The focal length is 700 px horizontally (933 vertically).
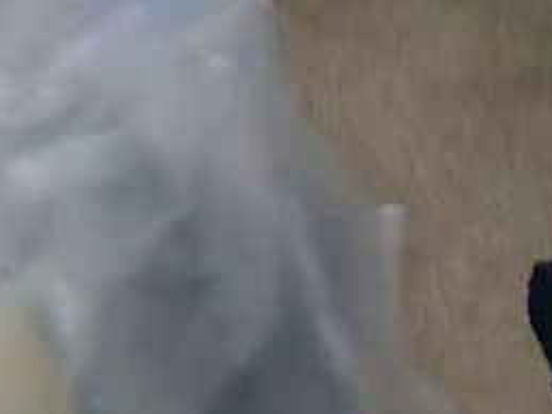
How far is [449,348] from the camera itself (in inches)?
19.63

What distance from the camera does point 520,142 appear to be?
0.550 meters

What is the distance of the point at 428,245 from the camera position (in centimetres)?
52.3

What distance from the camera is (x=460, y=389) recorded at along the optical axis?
49.0 centimetres

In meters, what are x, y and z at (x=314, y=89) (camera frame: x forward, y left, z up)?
(0.567, -0.029, 0.069)

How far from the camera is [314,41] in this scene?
58.2cm

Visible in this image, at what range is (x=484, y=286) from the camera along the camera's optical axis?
0.513 m

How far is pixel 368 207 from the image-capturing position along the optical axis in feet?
1.746

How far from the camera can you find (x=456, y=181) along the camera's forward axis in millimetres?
540

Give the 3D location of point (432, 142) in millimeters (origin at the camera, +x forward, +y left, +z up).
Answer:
(551, -117, 35)

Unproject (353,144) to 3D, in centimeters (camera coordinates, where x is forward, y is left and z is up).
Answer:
(55.1, -5.8, 3.5)

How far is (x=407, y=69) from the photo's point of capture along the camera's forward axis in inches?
22.51
